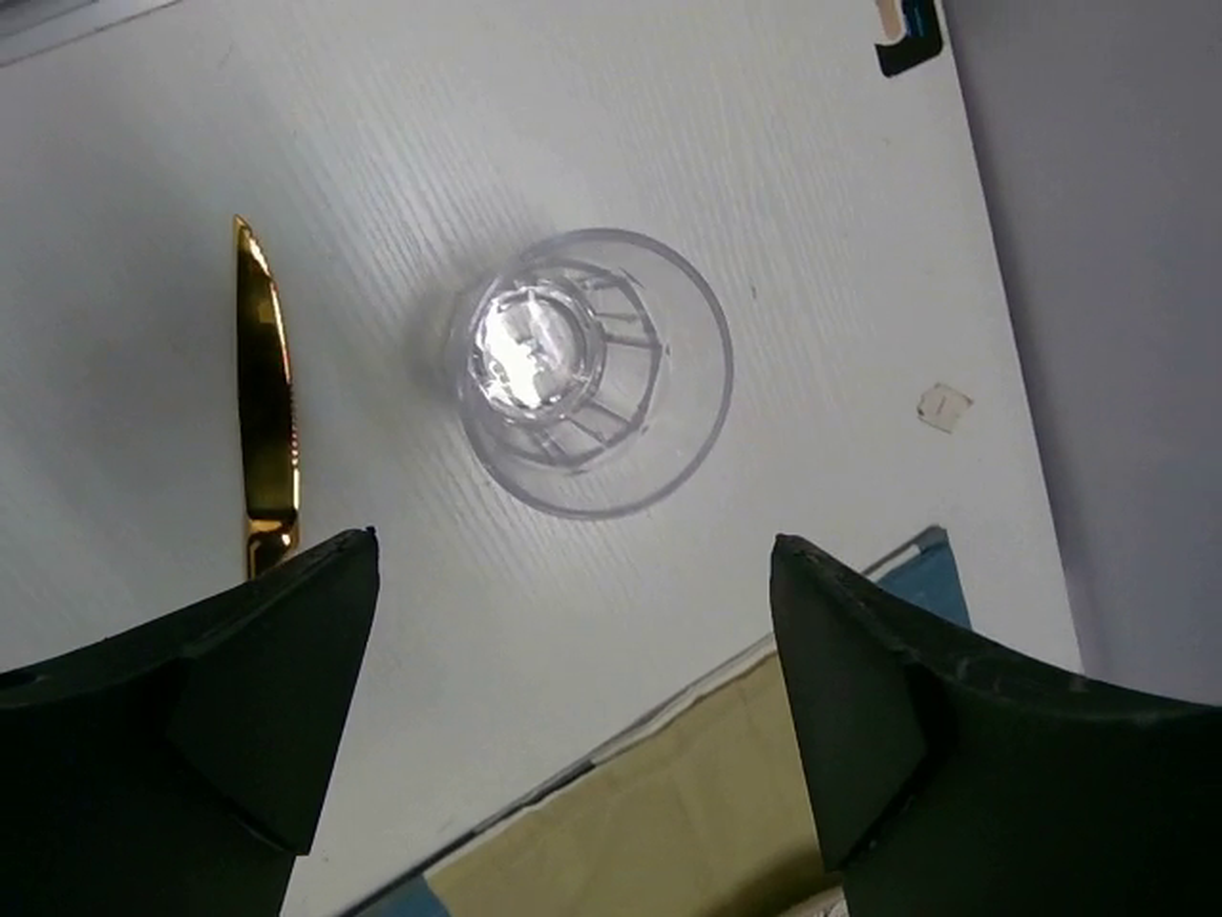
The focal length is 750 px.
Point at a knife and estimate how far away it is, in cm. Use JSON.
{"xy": [266, 402], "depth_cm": 26.7}
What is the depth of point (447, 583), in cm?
30.6
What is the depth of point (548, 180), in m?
0.28
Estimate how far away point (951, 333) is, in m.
0.36
